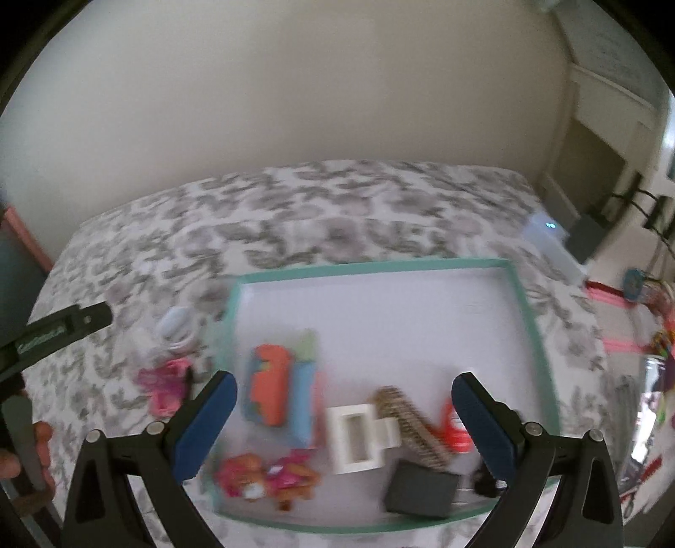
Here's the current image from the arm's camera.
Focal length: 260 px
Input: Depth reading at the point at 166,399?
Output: About 22 cm
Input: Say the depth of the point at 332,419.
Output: About 17 cm
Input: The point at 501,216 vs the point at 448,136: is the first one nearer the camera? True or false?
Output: True
